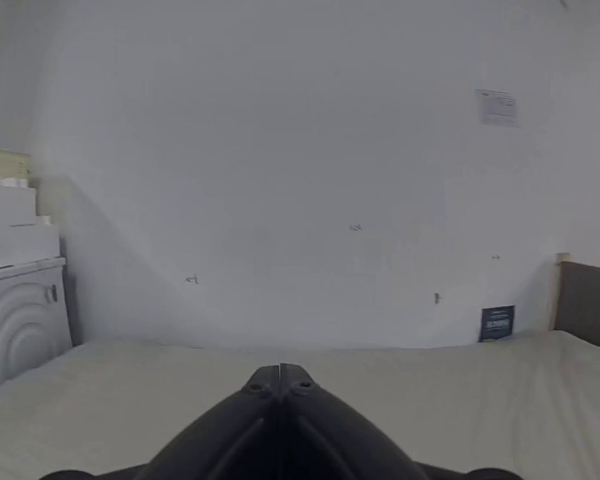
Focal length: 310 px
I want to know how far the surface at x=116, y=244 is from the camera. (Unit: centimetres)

Around 120.4 cm

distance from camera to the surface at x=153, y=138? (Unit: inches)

Around 46.1 in

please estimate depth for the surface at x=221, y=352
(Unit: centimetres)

Around 107.4 cm

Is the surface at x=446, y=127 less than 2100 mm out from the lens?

Yes

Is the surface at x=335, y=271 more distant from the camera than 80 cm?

Yes

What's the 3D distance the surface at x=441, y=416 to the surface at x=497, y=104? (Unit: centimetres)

Around 122.3 cm

